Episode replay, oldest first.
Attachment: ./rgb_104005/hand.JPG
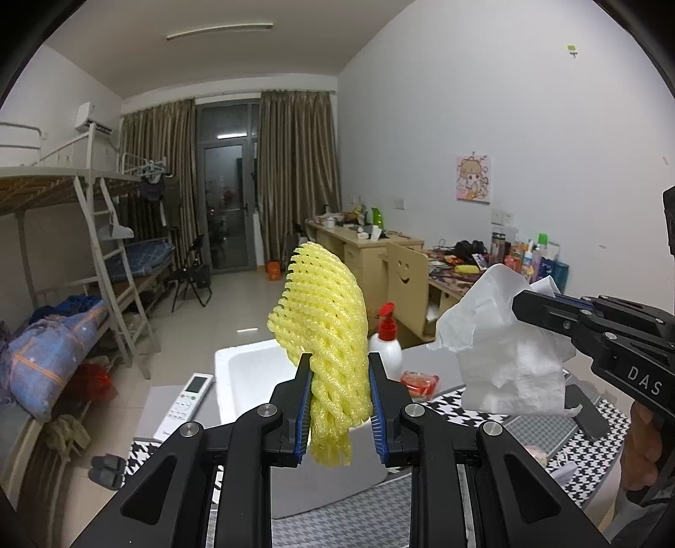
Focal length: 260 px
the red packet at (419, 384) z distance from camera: 0.44 m
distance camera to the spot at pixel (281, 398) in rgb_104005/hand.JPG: 0.08 m
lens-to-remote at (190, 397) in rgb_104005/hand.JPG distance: 0.40 m
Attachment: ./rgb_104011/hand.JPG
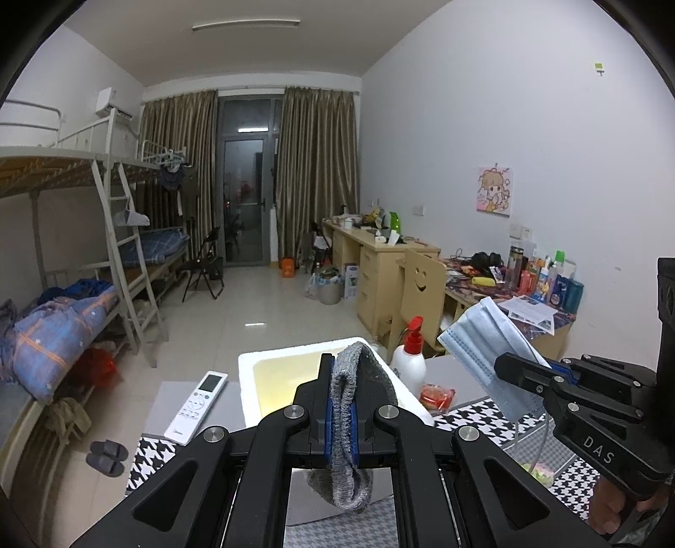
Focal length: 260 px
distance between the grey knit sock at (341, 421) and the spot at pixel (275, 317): 2.33 m
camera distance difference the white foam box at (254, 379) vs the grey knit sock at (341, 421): 0.18 m
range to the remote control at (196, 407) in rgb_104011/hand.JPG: 0.37 m
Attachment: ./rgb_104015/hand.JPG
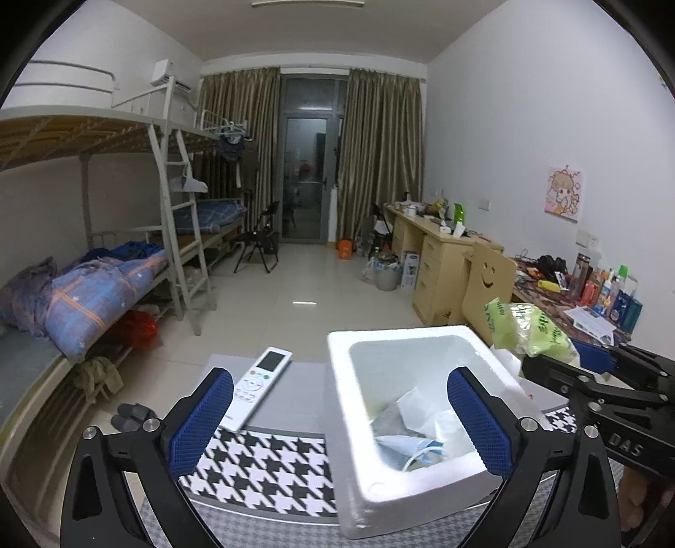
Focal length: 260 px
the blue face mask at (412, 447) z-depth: 0.20 m
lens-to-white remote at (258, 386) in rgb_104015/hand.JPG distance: 0.36 m
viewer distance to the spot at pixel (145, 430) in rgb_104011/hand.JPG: 0.31 m
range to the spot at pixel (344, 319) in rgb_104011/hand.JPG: 2.38 m
